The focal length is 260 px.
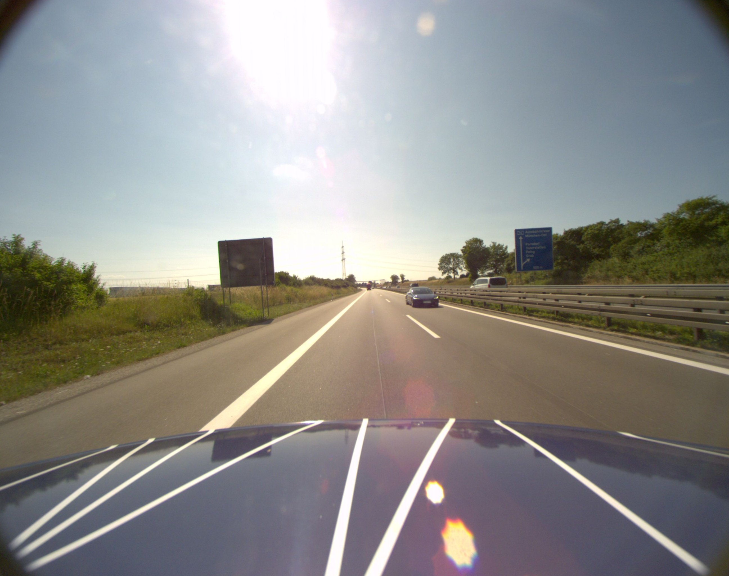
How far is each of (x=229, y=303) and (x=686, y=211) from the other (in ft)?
123

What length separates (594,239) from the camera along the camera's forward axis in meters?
31.4

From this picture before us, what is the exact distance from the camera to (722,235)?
19089 millimetres

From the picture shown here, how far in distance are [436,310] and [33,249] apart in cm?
1735

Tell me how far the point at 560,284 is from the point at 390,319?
2972 cm

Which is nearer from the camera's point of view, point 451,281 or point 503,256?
point 503,256

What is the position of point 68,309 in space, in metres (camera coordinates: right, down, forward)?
(-9.44, 0.60, 8.12)

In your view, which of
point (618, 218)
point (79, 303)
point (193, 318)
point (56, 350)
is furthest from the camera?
point (618, 218)

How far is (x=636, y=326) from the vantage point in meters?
6.99

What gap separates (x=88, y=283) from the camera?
9715 millimetres

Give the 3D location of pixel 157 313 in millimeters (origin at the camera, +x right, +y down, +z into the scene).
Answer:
(-8343, 911, 10269)

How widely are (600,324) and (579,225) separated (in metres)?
38.1

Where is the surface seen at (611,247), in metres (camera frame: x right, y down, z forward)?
(28.38, -5.05, 29.59)

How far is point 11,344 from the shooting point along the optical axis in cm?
614

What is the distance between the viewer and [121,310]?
927cm

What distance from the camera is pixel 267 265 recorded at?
16112mm

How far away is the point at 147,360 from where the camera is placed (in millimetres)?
6540

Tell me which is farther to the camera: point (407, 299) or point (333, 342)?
point (407, 299)

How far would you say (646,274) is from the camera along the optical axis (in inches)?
918

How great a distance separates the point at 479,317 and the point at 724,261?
68.4 feet

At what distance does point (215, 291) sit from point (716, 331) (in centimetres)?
2092

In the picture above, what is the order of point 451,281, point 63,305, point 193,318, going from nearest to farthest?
point 63,305 < point 193,318 < point 451,281

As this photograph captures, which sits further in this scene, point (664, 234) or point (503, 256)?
point (503, 256)
